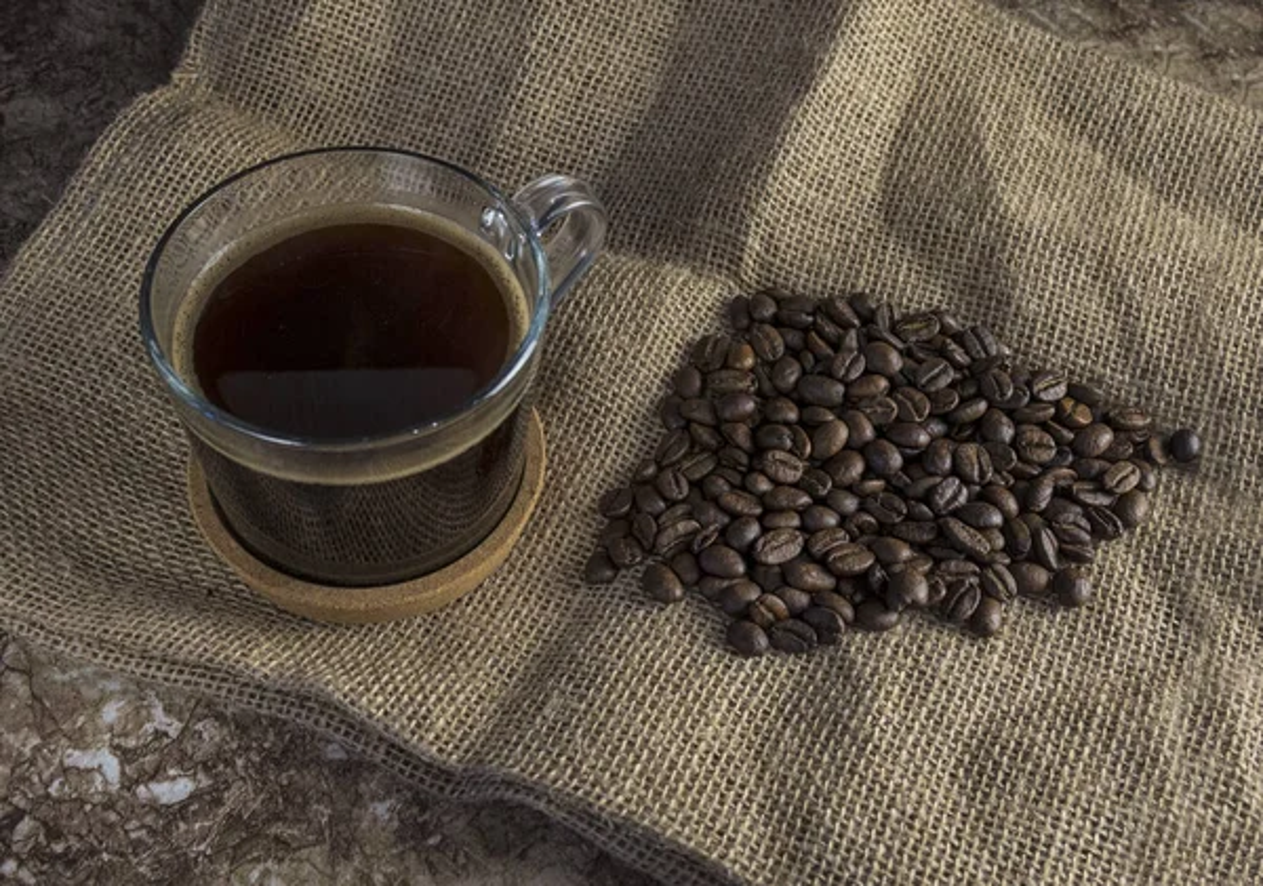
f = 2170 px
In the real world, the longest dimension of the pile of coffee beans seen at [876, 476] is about 151 millimeters.
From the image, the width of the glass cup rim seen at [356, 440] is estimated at 90 millimeters.
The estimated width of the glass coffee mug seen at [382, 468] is 101 millimeters.
